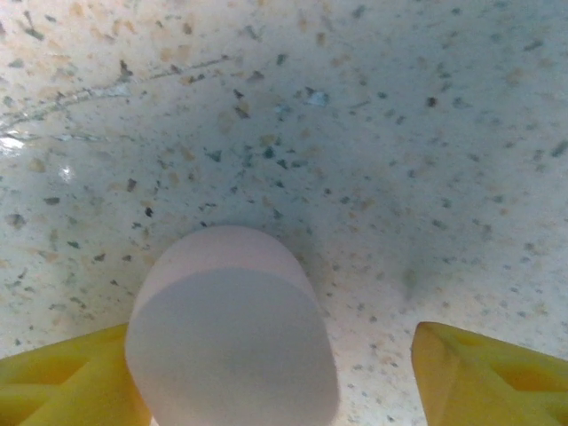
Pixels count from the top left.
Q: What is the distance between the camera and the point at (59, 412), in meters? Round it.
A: 0.05
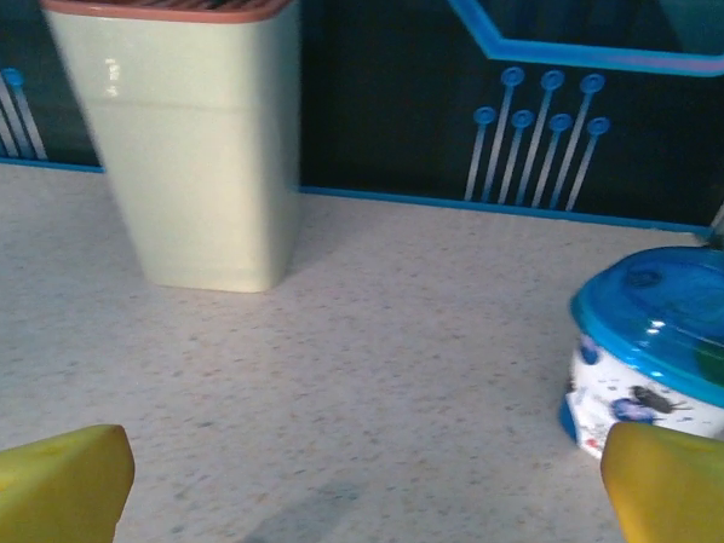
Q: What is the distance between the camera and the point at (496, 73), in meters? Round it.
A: 0.45
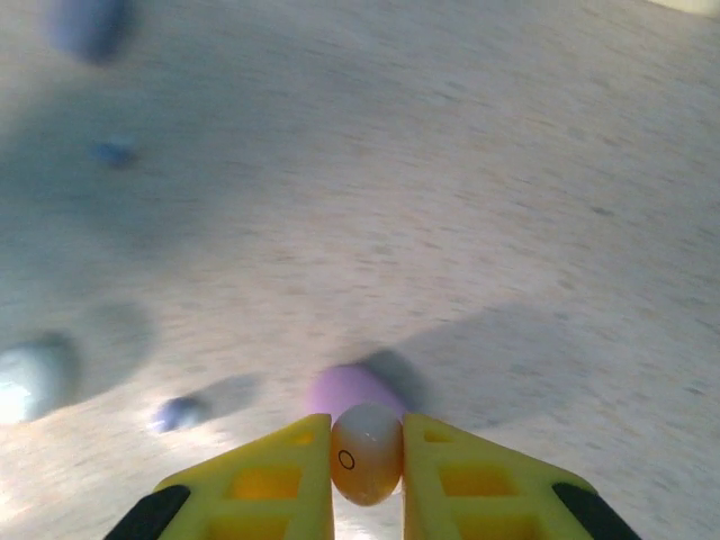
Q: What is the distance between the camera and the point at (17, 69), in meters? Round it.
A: 0.31
